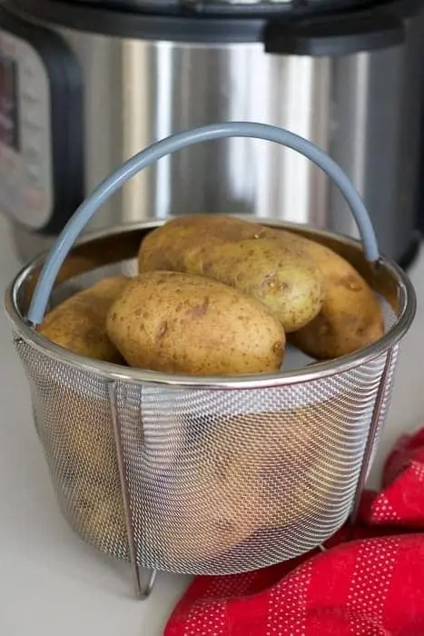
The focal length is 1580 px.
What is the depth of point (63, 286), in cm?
100.6
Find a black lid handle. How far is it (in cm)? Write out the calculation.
Location: (334, 34)
Edge pixels: (263, 40), (403, 29)
Size in the image = √((403 − 263)² + (40 − 29)²) = 140 px
Physical size ≈ 9.0 cm
Depth = focal length × physical size / size in the image = 1580 × 9.0 / 140 = 101.6 cm
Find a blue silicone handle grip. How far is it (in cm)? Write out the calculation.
Location: (175, 146)
Edge pixels: (50, 250), (328, 157)
Size in the image = √((328 − 50)² + (250 − 157)²) = 293 px
Physical size ≈ 15.5 cm
Depth = focal length × physical size / size in the image = 1580 × 15.5 / 293 = 83.6 cm
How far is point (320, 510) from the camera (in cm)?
86.3
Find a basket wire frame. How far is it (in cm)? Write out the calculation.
Location: (210, 431)
Edge pixels: (68, 518), (406, 285)
Size in the image = √((406 − 68)² + (518 − 285)²) = 411 px
Physical size ≈ 21.7 cm
Depth = focal length × physical size / size in the image = 1580 × 21.7 / 411 = 83.4 cm
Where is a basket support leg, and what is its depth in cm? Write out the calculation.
Location: (126, 501)
Edge pixels: (110, 382), (142, 598)
Size in the image = √((142 − 110)² + (598 − 382)²) = 218 px
Physical size ≈ 12.1 cm
Depth = focal length × physical size / size in the image = 1580 × 12.1 / 218 = 87.7 cm
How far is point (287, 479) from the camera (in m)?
0.839
